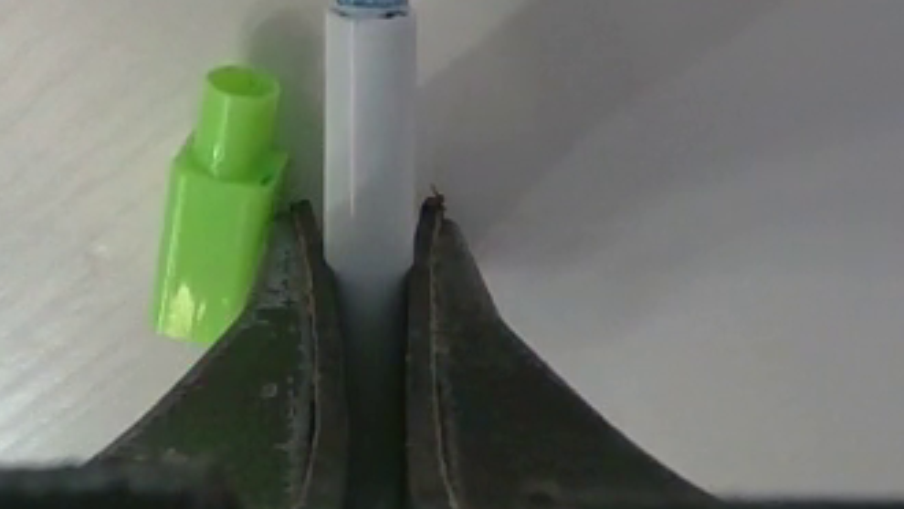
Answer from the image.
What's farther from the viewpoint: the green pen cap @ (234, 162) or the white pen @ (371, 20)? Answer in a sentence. In this photo, of the green pen cap @ (234, 162) and the white pen @ (371, 20), the more distant one is the green pen cap.
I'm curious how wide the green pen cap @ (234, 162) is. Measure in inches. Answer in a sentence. To grasp the green pen cap @ (234, 162), the gripper must open about 0.5 in.
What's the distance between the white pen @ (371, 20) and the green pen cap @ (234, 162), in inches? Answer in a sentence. Taking depth into account, the white pen @ (371, 20) and the green pen cap @ (234, 162) are 1.3 in apart.
